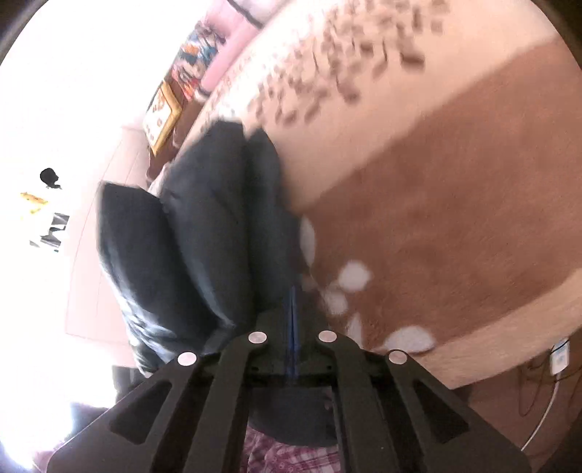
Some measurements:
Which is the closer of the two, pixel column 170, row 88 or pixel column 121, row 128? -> Pixel column 170, row 88
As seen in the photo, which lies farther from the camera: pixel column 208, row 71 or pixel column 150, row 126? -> Pixel column 150, row 126
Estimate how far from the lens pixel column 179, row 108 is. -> 37.7 in
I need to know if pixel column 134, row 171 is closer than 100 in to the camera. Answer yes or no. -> Yes
